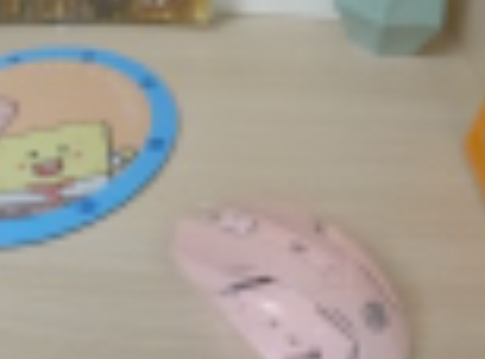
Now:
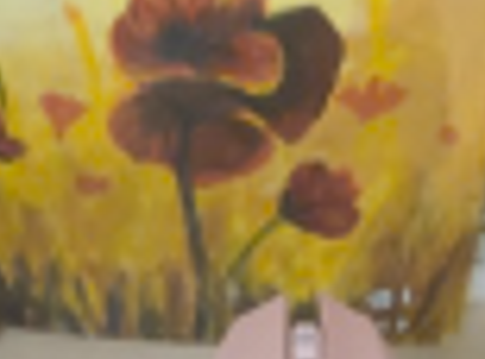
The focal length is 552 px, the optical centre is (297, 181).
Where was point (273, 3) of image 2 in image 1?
out of view
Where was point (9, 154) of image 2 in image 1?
out of view
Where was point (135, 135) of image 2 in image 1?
out of view
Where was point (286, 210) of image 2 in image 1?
out of view
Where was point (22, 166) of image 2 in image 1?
out of view
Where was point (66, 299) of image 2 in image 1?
out of view
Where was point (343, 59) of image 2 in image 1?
out of view
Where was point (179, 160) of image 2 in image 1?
out of view
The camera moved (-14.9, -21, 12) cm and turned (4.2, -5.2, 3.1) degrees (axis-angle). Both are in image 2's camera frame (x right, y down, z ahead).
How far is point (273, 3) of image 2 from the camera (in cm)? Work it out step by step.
Match in image 1: out of view, so can't triangulate
Depth ≈ 26.0 cm
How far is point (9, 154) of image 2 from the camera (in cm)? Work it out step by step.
Match in image 1: out of view, so can't triangulate
Depth ≈ 29.9 cm
